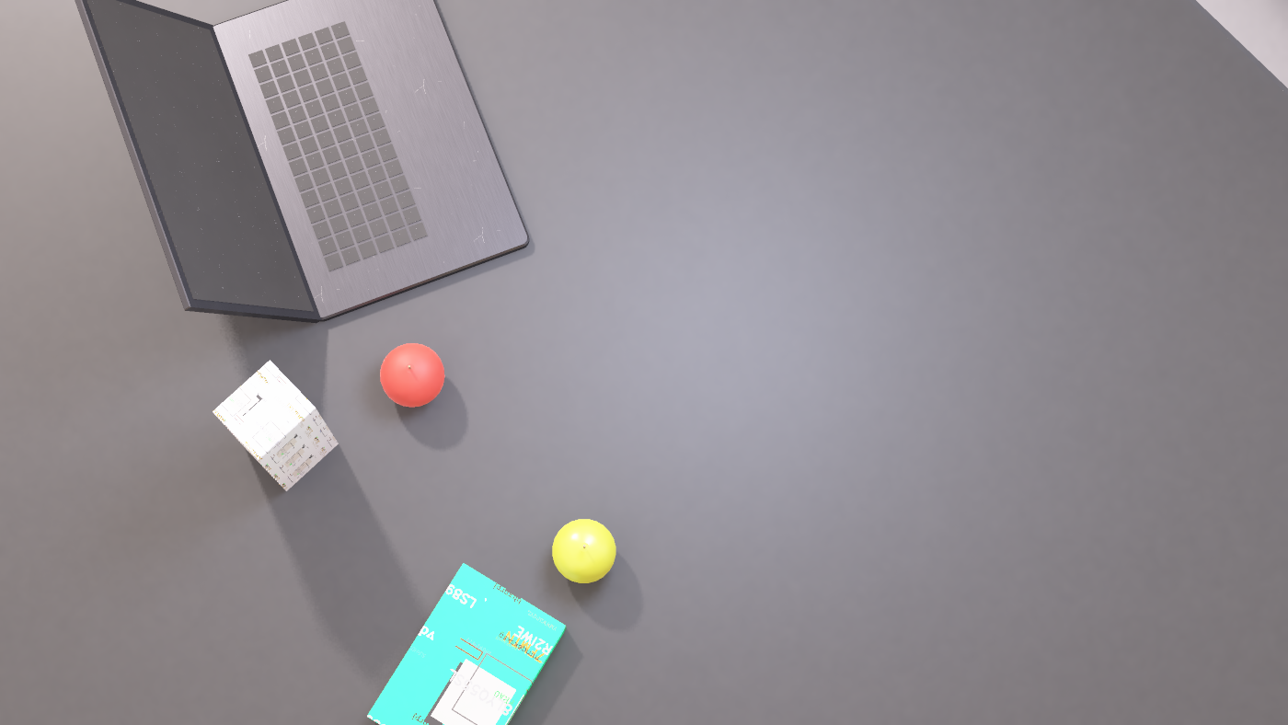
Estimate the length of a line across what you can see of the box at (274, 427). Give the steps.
Real size ≈ 7.3 cm
Edges: (249, 451), (307, 398)
Apparent size = √((307 − 249)² + (451 − 398)²) = 79 px
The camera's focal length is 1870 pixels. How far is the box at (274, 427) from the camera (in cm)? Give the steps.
Distance from the camera = focal length × real size / apparent size = 1870 × 7.3 / 79 = 172.8 cm
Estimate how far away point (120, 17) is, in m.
1.89
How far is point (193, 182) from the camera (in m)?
1.87
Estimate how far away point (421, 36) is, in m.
2.05
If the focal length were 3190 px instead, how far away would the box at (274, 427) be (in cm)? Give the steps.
Distance from the camera = focal length × real size / apparent size = 3190 × 7.3 / 79 = 294.8 cm
